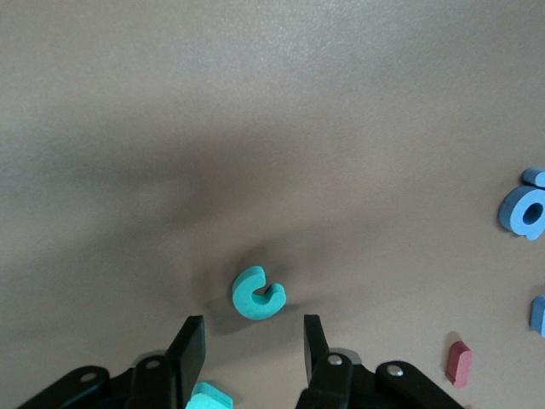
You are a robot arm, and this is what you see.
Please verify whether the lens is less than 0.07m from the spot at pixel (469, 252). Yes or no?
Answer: no
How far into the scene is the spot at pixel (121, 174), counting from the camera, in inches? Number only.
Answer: 5.4
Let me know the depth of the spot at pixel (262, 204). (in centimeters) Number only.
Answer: 15.0
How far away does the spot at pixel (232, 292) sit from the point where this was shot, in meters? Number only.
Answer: 0.156
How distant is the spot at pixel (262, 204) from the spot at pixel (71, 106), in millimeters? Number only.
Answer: 85
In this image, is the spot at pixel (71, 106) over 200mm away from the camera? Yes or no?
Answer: no
